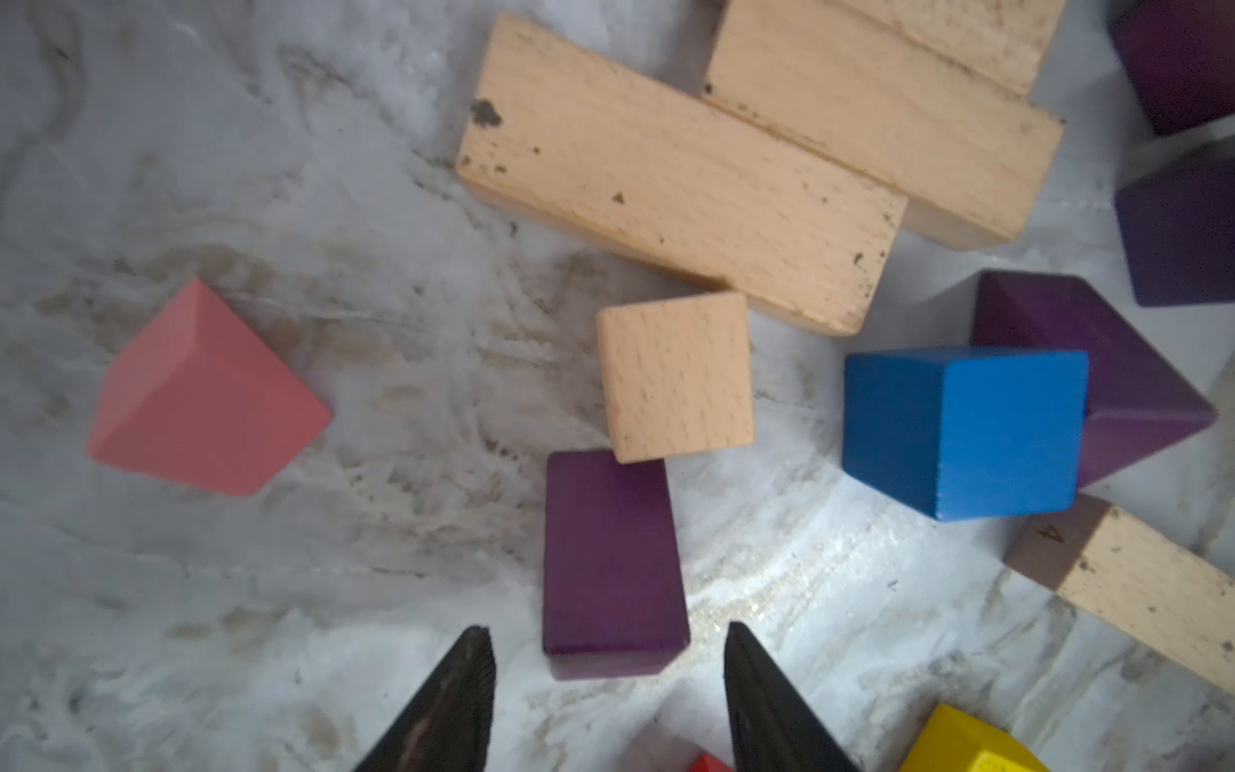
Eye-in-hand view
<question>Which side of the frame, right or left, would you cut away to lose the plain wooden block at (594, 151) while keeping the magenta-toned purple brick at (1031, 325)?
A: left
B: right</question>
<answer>A</answer>
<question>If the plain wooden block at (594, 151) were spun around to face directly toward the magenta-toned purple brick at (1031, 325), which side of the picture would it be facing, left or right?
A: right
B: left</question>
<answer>A</answer>
